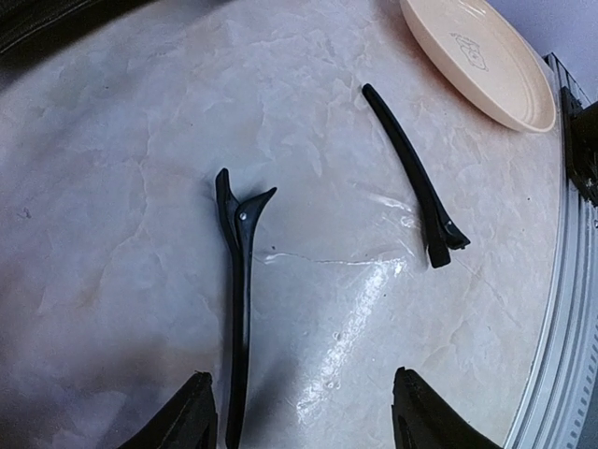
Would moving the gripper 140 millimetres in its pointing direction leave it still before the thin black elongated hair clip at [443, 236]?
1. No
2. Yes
1. No
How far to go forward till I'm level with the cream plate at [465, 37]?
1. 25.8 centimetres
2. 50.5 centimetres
1. 25.8 centimetres
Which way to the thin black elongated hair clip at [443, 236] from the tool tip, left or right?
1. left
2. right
2. right
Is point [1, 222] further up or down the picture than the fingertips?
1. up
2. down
1. up
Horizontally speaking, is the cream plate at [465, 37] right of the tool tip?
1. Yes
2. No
1. Yes
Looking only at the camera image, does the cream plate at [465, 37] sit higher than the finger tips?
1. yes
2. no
1. yes
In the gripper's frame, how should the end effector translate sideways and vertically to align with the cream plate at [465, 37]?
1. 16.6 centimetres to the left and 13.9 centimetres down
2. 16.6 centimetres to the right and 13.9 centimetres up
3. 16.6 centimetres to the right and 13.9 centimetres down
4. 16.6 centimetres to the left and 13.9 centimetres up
2. 16.6 centimetres to the right and 13.9 centimetres up
